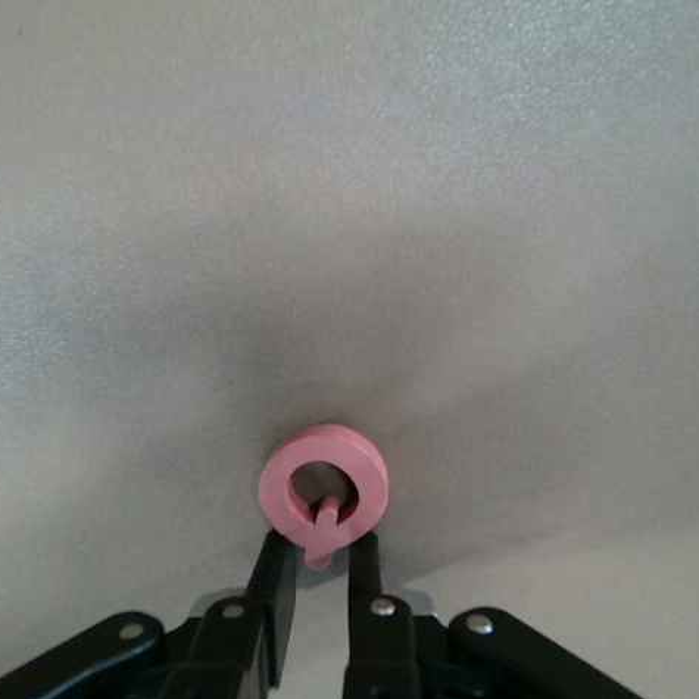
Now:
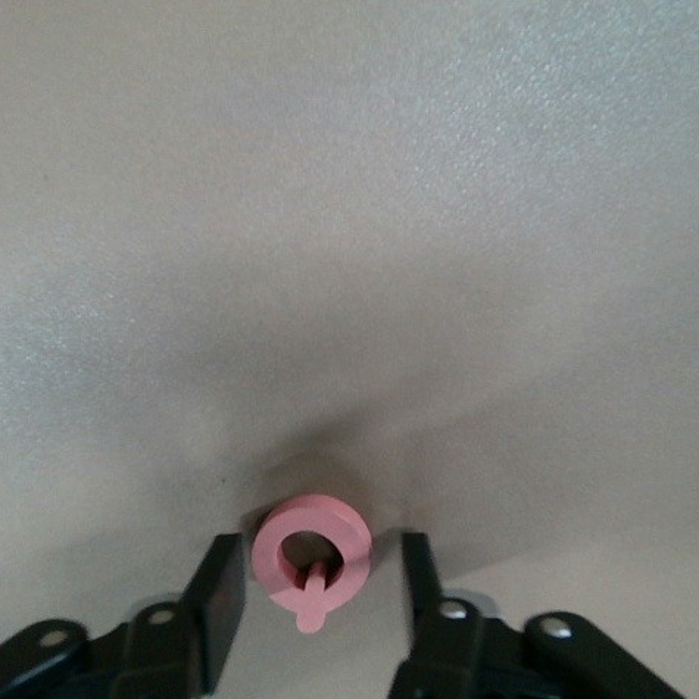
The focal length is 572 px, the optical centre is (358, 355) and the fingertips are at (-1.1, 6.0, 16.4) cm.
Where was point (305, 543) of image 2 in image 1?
[317, 475]
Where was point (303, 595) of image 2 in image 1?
[313, 529]
